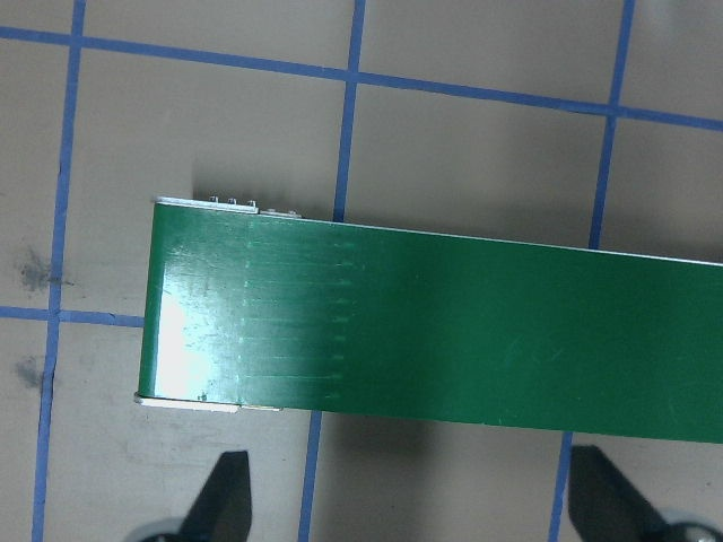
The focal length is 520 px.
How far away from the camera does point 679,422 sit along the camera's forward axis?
1.420 feet

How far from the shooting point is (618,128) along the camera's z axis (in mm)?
489

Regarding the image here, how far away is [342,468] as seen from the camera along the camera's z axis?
1.602 ft

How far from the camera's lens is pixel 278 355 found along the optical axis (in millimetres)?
409

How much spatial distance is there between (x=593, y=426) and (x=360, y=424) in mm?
201

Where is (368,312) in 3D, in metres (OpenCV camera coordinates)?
(0.001, 0.035, 0.413)

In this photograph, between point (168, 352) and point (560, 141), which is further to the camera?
point (560, 141)

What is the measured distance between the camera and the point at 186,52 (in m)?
0.458

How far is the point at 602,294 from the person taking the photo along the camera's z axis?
424mm

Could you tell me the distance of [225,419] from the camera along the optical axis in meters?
0.479

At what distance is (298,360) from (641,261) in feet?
0.945

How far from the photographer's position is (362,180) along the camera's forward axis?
47.5 cm

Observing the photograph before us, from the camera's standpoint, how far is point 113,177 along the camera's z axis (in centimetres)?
46.0

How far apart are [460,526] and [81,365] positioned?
0.382 meters

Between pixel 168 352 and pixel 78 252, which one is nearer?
pixel 168 352

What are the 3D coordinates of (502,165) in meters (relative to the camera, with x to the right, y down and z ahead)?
(0.124, -0.095, 0.483)

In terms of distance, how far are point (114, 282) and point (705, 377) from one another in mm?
514

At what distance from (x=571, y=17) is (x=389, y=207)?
0.243 metres

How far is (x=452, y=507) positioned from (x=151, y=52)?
0.499m

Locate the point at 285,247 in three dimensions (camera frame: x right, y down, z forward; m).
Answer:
(-0.064, -0.016, 0.406)

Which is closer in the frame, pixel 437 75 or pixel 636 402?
pixel 636 402
